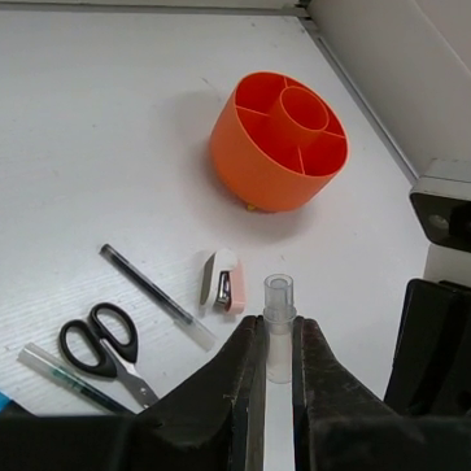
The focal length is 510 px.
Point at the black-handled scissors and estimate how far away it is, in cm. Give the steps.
Pixel: (116, 356)
Endpoints: (102, 376), (133, 323)
Size in the image = sqrt((133 - 102)^2 + (376 - 323)^2) = 61 px
Actual size ≈ 5.5 cm
Distance from the camera = focal length * actual size / size in the image = 510 * 5.5 / 61 = 46.0 cm
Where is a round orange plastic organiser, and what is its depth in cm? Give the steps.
Pixel: (278, 140)
Endpoints: (230, 98), (320, 188)
Size in the image = sqrt((320 - 230)^2 + (188 - 98)^2) = 127 px
Actual size ≈ 13.5 cm
Distance from the camera = focal length * actual size / size in the image = 510 * 13.5 / 127 = 54.2 cm
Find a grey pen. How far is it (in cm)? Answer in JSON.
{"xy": [33, 356], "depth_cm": 40.6}
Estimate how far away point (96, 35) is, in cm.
60.3
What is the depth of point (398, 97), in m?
0.86
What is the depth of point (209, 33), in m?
0.72
